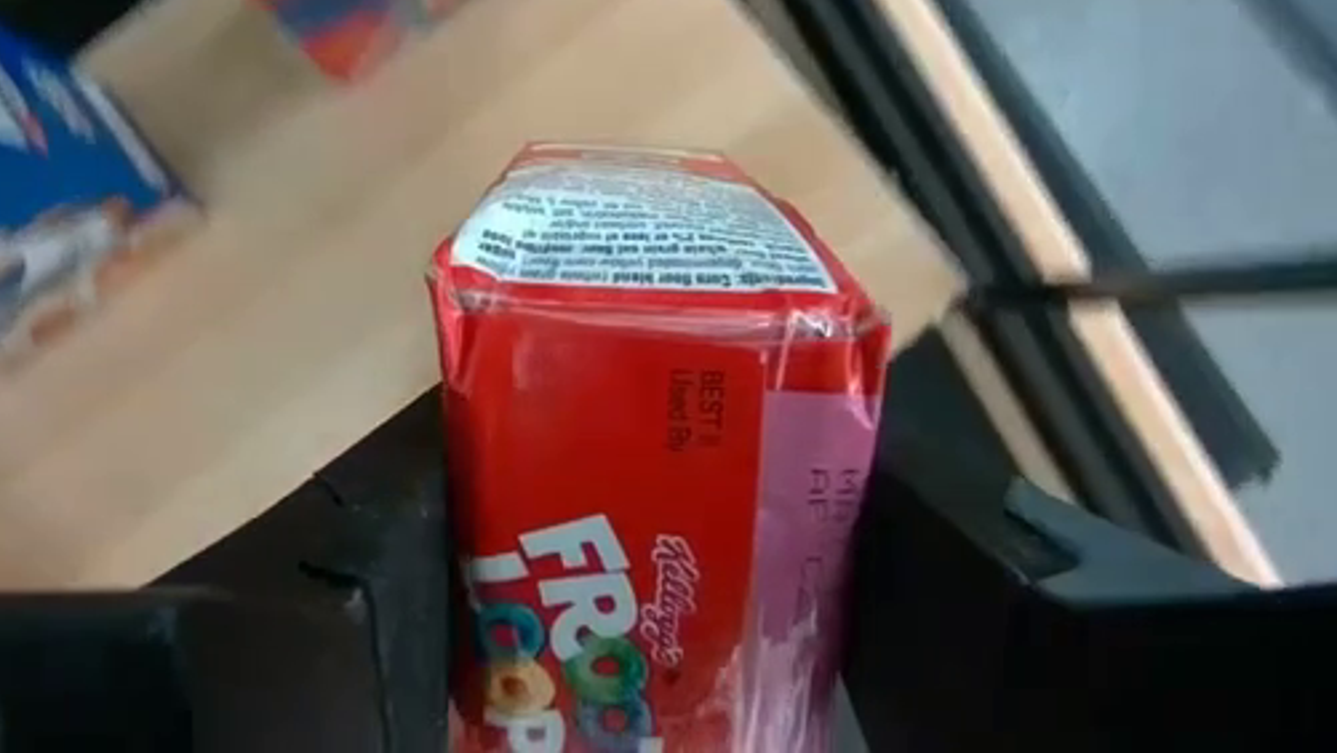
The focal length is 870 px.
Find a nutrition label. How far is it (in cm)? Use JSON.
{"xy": [585, 222], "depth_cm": 9.0}
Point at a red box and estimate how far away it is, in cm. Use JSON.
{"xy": [668, 337], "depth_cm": 7.4}
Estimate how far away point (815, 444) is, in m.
0.076
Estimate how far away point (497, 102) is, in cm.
22.9
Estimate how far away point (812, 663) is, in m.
0.082
